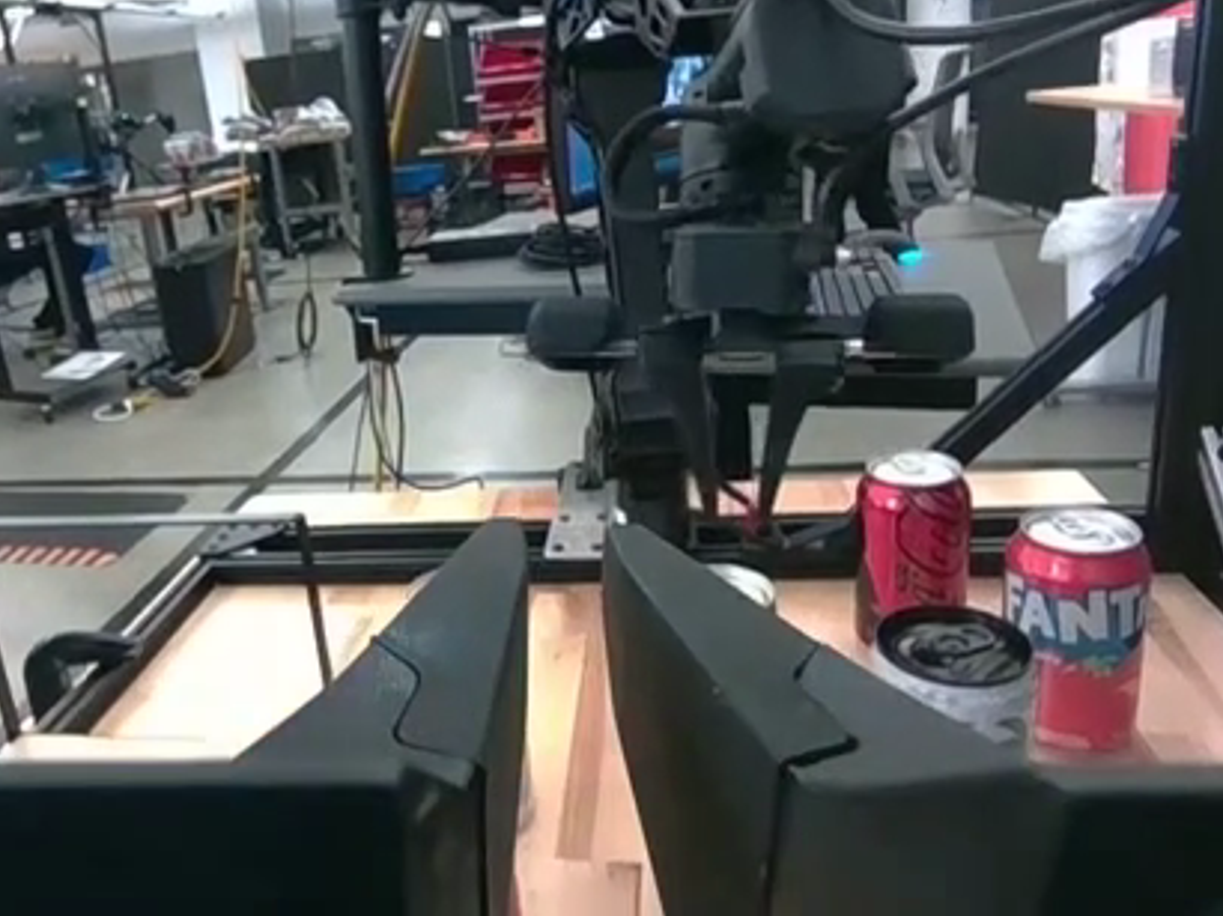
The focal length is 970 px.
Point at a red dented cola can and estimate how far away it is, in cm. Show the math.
Location: (917, 493)
Edge pixels: (863, 547), (967, 547)
Span in the image = 967 - 863 = 104 px
Actual span: about 5.8 cm
Distance = focal length * actual span / span in the image = 970 * 5.8 / 104 = 54.1 cm
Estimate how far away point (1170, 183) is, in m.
0.598
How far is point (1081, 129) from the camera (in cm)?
448.6
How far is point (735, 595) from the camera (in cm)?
8.4
